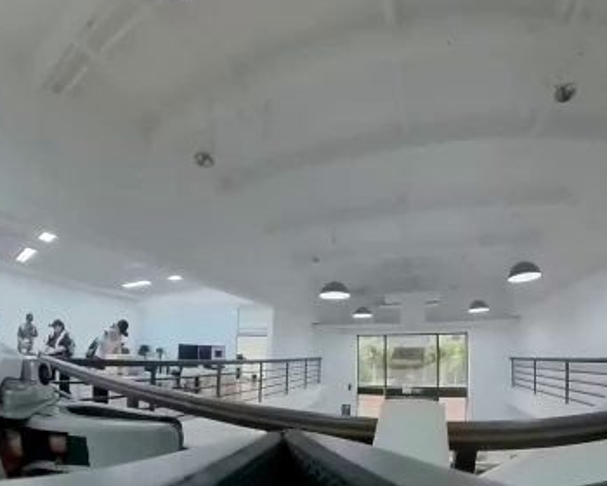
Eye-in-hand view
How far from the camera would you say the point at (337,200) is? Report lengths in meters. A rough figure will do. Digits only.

4.53

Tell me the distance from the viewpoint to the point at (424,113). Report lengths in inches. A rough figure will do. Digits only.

116

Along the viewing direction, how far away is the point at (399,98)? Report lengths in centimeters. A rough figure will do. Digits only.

278

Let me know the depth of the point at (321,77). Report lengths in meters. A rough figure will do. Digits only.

2.58

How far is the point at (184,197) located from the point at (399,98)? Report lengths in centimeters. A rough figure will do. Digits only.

325

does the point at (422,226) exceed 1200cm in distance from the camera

No

